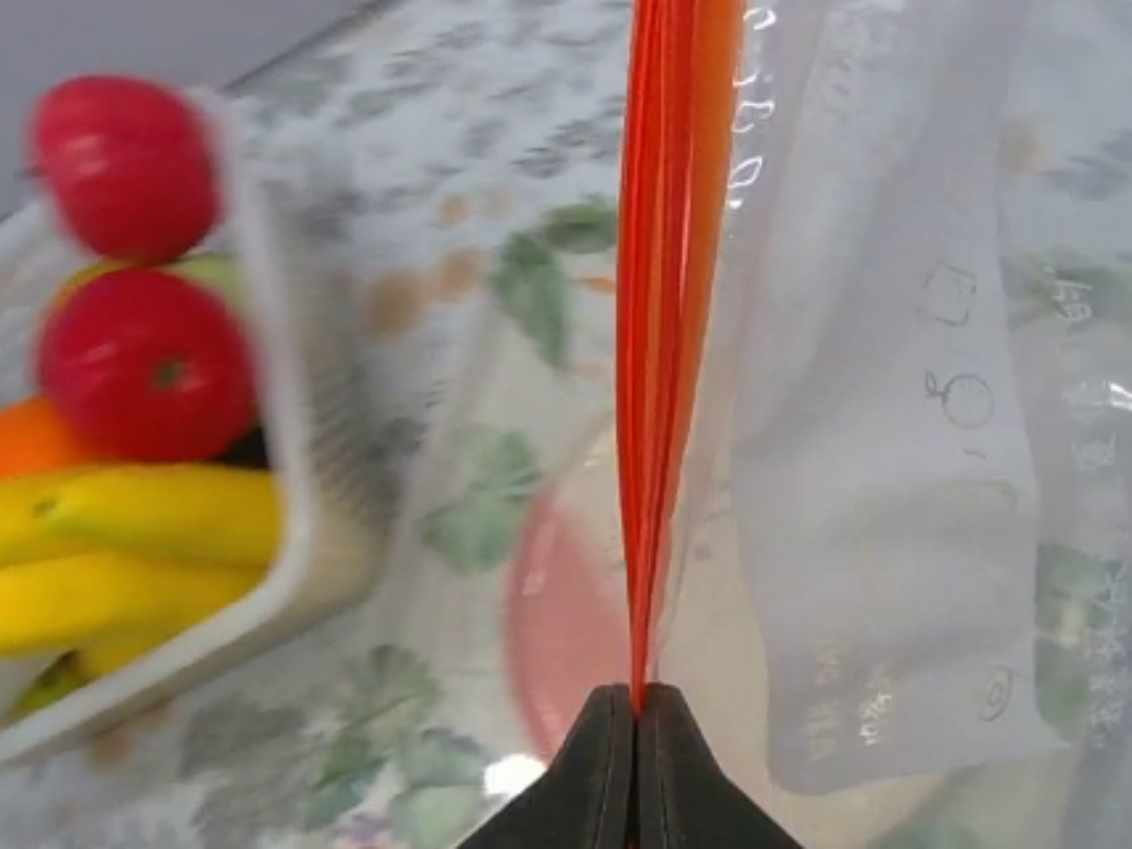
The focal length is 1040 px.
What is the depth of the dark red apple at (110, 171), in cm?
41.1
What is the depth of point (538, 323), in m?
0.487
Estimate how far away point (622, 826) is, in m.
0.094
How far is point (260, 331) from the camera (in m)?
0.423
